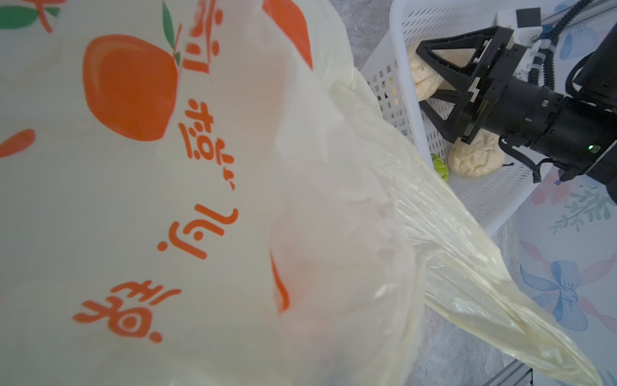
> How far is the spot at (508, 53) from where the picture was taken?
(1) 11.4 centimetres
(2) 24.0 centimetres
2
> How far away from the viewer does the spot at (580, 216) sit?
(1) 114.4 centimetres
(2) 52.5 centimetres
2
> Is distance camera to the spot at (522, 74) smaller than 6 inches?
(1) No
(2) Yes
1
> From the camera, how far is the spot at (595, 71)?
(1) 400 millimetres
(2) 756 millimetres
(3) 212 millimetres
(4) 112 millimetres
3
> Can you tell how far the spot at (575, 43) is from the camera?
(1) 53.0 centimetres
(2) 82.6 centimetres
1
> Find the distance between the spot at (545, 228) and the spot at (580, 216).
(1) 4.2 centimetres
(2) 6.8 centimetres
2
